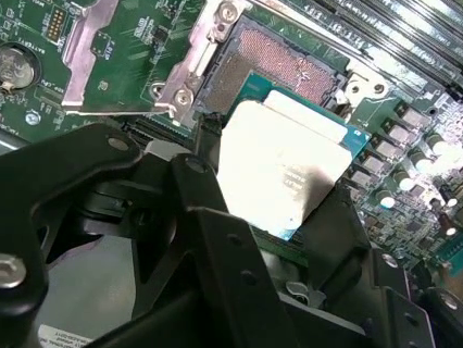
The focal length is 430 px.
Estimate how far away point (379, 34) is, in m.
0.196
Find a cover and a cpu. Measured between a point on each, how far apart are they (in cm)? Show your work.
Cover: pixel (201, 47), depth ≈ 19.8 cm
Cpu: pixel (290, 162), depth ≈ 14.7 cm
Offset in the image plane ≈ 6.7 cm
Depth offset = 19.8 − 14.7 = 5.1 cm
Total distance = √(offset in the image plane² + depth offset²) = √(6.7² + 5.1²) = 8.4 cm
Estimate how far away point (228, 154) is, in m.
0.145
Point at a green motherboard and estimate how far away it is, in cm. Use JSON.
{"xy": [1, 3], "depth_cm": 19.4}
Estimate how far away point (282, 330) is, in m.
0.072
